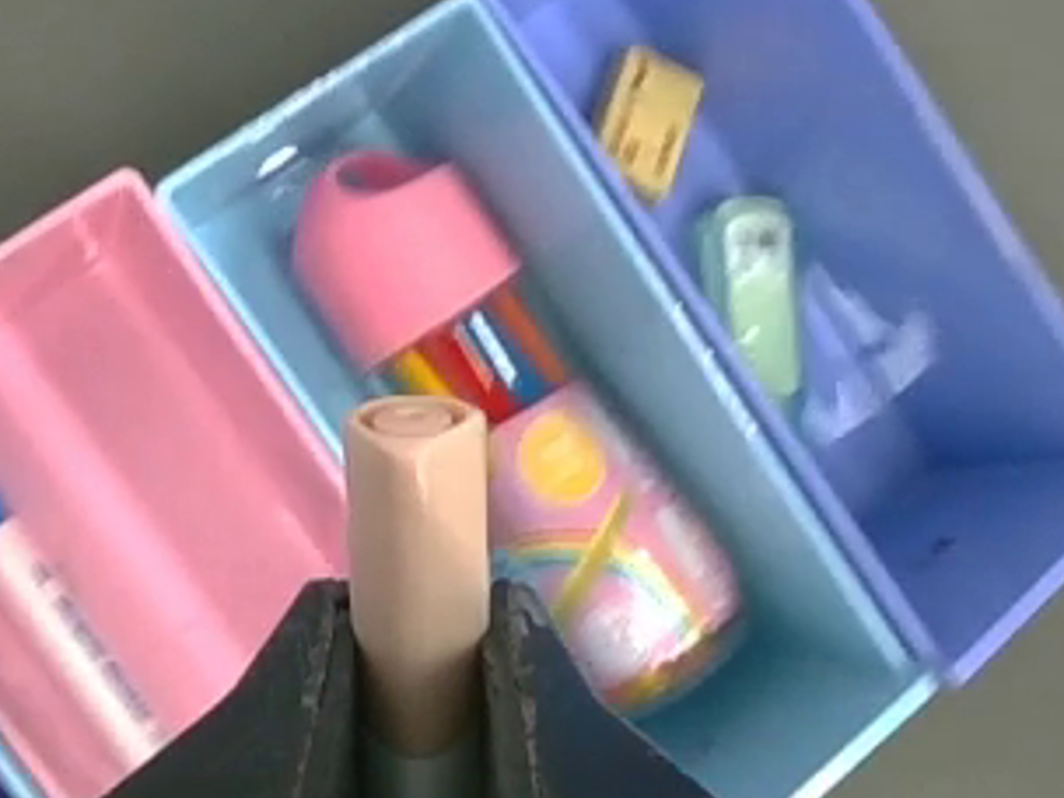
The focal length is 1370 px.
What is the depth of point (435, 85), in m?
0.28
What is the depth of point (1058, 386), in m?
0.30
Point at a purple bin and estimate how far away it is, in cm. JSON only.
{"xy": [957, 404], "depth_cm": 33.7}
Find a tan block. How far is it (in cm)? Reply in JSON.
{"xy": [649, 110], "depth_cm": 33.0}
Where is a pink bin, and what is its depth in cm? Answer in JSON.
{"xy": [99, 316], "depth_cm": 30.4}
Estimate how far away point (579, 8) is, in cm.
34.0
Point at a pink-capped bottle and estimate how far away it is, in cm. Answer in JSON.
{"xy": [537, 456], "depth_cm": 28.7}
